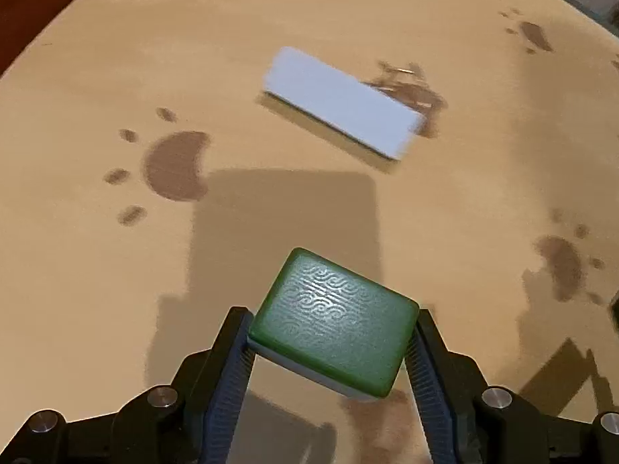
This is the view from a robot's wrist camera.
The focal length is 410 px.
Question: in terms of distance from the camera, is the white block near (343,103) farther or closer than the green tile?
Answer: farther

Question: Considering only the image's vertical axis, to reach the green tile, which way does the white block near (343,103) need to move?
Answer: down

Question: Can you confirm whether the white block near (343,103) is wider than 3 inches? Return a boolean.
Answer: false

